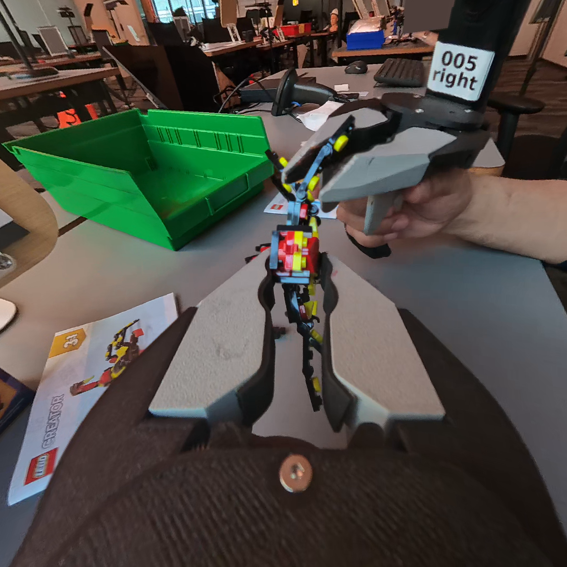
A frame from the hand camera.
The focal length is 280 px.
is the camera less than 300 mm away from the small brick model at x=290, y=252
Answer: Yes
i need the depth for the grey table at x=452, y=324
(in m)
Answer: Roughly 0.224 m
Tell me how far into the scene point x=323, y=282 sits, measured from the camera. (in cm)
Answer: Roughly 12.8 cm
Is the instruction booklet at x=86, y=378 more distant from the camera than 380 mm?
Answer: No
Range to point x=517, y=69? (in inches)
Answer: Roughly 156.2 in
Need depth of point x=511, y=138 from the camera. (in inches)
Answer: Roughly 34.3 in
